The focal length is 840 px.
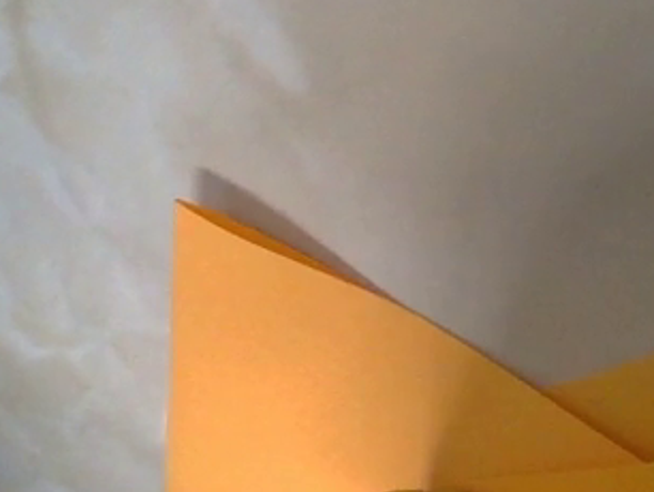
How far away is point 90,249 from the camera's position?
0.128 meters

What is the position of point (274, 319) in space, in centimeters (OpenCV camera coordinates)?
(-0.6, 0.8, 9.8)

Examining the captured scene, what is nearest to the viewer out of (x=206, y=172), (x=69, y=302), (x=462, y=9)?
(x=462, y=9)

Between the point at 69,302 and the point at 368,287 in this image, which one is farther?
the point at 69,302

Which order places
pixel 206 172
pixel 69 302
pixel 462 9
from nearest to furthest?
pixel 462 9, pixel 206 172, pixel 69 302

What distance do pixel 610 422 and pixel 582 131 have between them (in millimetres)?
26

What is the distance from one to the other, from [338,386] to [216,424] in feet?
0.079

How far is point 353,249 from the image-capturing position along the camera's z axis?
91 mm

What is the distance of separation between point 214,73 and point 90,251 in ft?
0.141

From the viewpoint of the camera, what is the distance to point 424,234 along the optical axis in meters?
0.083

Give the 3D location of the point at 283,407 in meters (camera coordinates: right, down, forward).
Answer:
(-0.005, 0.019, 0.101)

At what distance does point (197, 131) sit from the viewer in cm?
10.3

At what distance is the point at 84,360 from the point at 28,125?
0.038 meters

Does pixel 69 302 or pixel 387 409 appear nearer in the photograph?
pixel 387 409

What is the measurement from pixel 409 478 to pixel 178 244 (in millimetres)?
41

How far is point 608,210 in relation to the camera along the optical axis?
6.8cm

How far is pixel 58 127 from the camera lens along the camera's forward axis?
0.406 feet

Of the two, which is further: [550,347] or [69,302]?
[69,302]

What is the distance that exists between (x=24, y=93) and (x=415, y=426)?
78mm

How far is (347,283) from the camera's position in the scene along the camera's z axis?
0.090 meters

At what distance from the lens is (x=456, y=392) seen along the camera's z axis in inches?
3.30

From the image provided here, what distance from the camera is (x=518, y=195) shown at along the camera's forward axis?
7.4cm

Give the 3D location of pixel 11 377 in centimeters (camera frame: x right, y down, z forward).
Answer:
(-5.7, 2.4, 16.2)
